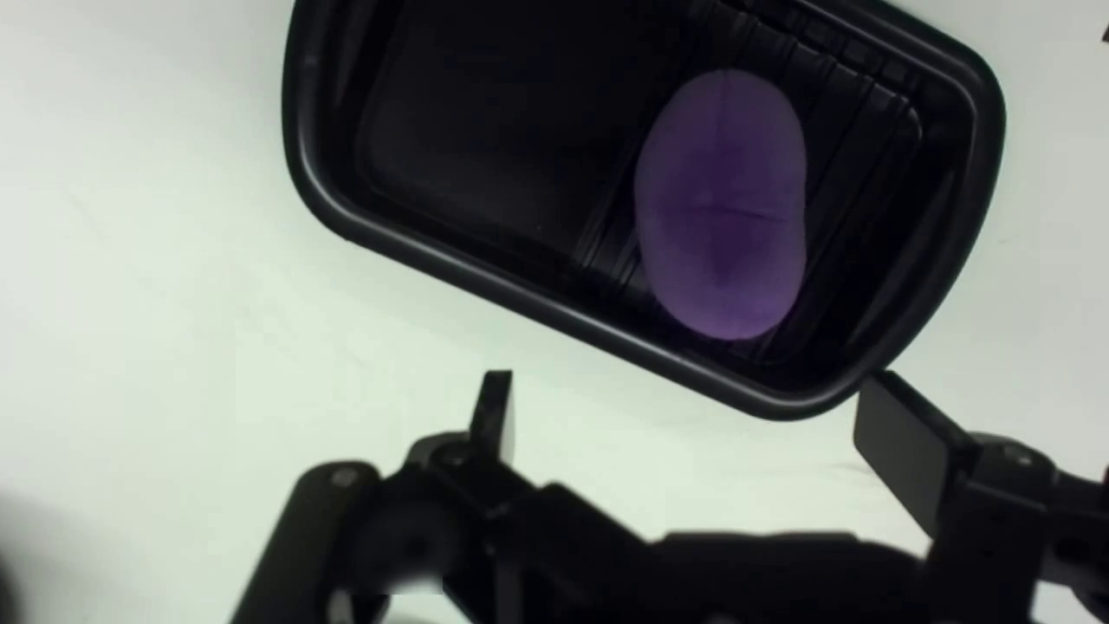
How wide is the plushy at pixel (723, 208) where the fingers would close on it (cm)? 5.3
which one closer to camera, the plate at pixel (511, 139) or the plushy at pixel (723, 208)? plushy
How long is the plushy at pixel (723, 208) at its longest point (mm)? 86
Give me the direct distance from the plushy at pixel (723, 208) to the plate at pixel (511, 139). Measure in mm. 98
